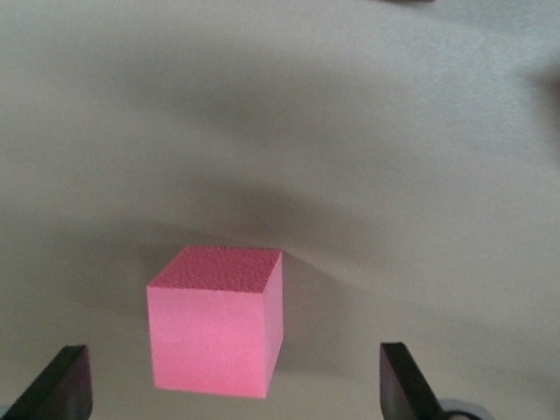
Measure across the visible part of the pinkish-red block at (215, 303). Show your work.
Real size ≈ 8.0 cm
Endpoints: (215, 247), (215, 393)
Size in the image = 393 - 247 = 146 px
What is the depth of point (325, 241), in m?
0.28
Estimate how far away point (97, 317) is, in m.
0.33
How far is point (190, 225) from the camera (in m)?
0.30
